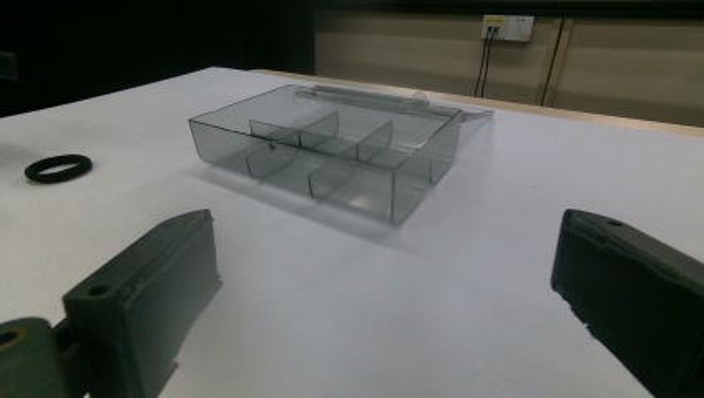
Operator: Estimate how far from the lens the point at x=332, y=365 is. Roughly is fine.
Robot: Approx. 15 centimeters
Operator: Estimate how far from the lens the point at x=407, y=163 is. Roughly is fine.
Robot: Approx. 21 centimeters
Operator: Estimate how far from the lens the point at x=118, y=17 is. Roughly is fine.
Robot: Approx. 75 centimeters
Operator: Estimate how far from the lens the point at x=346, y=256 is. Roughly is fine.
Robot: Approx. 21 centimeters
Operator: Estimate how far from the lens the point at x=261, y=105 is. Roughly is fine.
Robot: Approx. 34 centimeters
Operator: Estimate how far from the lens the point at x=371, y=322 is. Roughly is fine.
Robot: Approx. 17 centimeters
